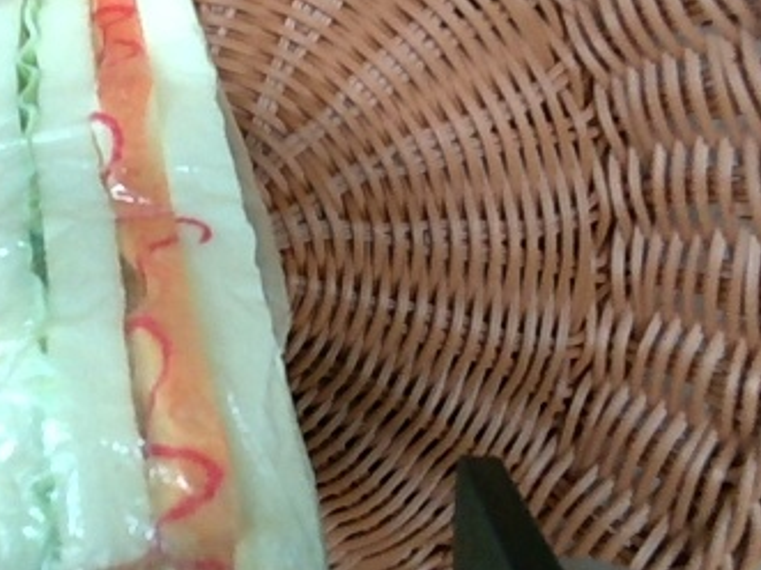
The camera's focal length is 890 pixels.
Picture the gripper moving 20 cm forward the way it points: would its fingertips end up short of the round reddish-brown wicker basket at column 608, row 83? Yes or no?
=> No.
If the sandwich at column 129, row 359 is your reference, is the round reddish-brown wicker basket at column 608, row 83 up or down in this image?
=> Up.
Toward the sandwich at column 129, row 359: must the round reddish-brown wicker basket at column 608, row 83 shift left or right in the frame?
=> Left.
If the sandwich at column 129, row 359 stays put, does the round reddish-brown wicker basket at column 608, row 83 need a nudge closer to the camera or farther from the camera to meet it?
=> Closer.
